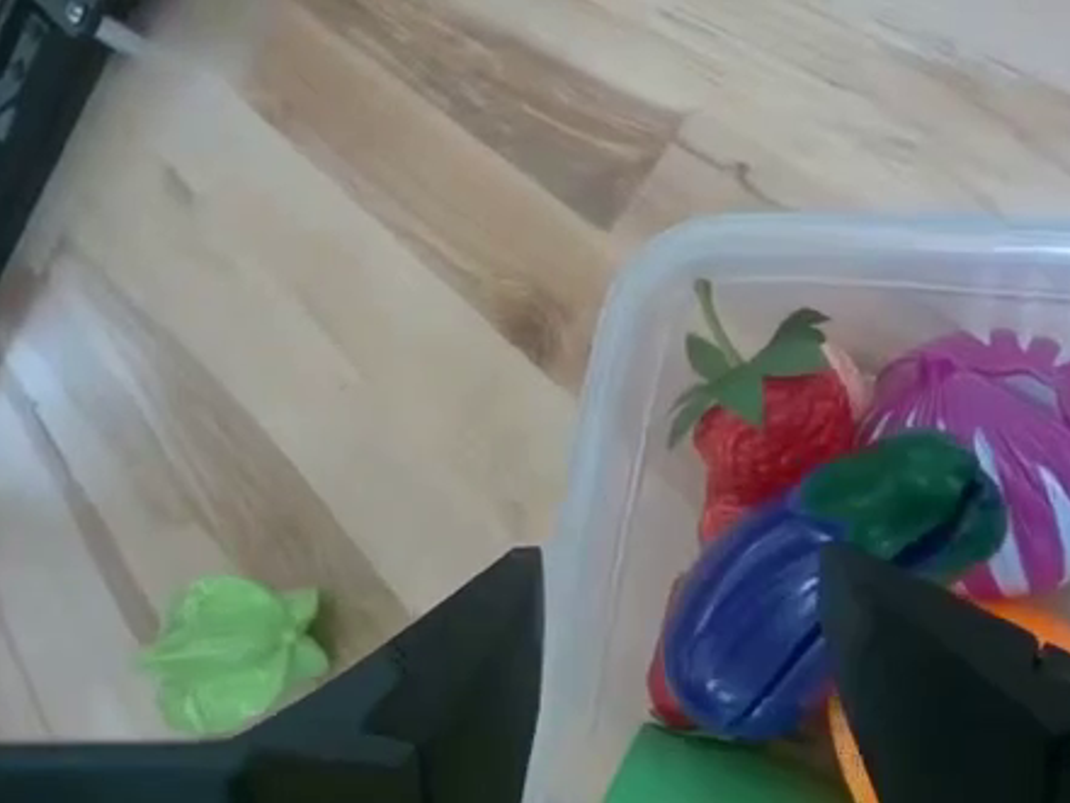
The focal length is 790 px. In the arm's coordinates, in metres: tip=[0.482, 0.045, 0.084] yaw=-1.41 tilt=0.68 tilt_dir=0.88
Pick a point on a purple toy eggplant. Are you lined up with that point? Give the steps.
Purple toy eggplant: at (901, 498)
Going straight down, the gripper lands at: (761, 568)
Gap right in the image ≈ 0.024 m
Gap up in the image ≈ 0.011 m
Image right, in the arm's axes = (cos(yaw), sin(yaw)) = (cos(-1.41), sin(-1.41)) = (0.160, -0.987)
Image up, in the arm's axes = (-sin(yaw), cos(yaw)) = (0.987, 0.160)
Move = gap right × image right + gap up × image up = 0.024 × (0.160, -0.987) + 0.011 × (0.987, 0.160) = (0.015, -0.022) m
Goal = tip + move = (0.482, 0.045) + (0.015, -0.022) = (0.497, 0.023) m
Length of the move = √(0.015² + (-0.022)²) = 0.027 m
Lined up (within 0.02 m)? 0.027 ≥ 0.02, so no
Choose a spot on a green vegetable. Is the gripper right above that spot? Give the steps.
Green vegetable: at (231, 653)
Going straight down, the gripper lands at: (761, 568)
Gap right in the image ≈ -0.174 m
Gap up in the image ≈ -0.029 m
Image right, in the arm's axes = (cos(yaw), sin(yaw)) = (cos(-1.41), sin(-1.41)) = (0.160, -0.987)
Image up, in the arm's axes = (-sin(yaw), cos(yaw)) = (0.987, 0.160)
Move = gap right × image right + gap up × image up = -0.174 × (0.160, -0.987) + (-0.029) × (0.987, 0.160) = (-0.056, 0.167) m
Goal = tip + move = (0.482, 0.045) + (-0.056, 0.167) = (0.426, 0.212) m
Length of the move = √((-0.056)² + 0.167²) = 0.176 m
Lined up (within 0.02 m)? 0.176 ≥ 0.02, so no
